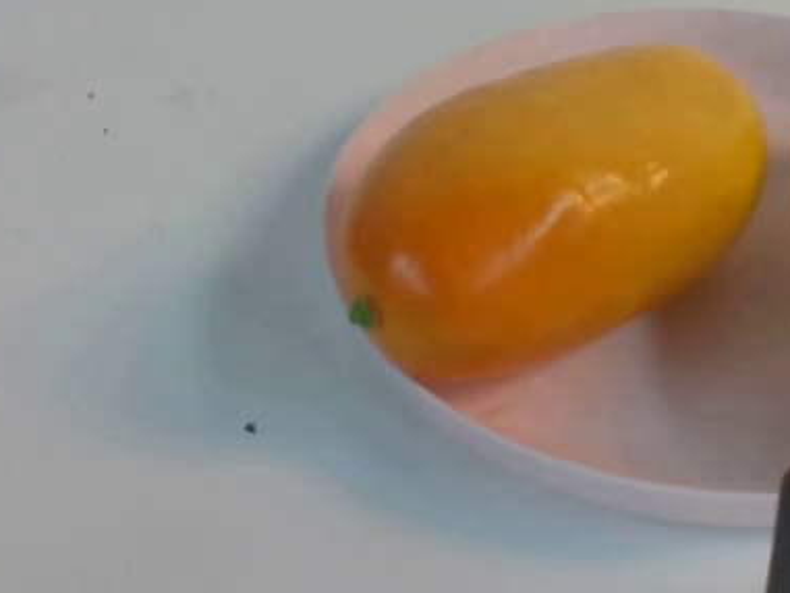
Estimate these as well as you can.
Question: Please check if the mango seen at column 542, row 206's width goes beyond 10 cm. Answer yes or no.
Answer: No

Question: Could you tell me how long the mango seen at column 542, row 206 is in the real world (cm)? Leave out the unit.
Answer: 10.4

